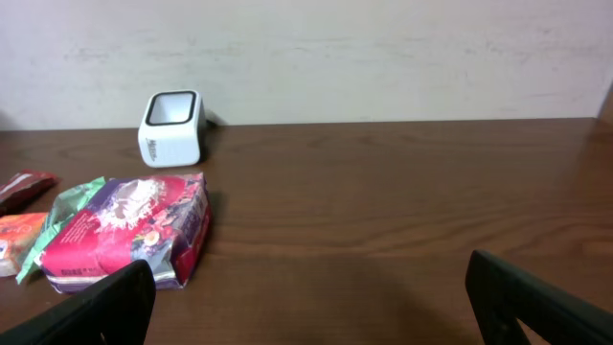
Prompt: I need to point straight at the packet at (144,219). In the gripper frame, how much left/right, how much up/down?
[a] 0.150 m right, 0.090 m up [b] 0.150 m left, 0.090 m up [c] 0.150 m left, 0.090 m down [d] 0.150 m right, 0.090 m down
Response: [c] 0.150 m left, 0.090 m down

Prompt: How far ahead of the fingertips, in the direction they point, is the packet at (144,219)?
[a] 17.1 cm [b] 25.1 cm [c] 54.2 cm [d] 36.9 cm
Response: [a] 17.1 cm

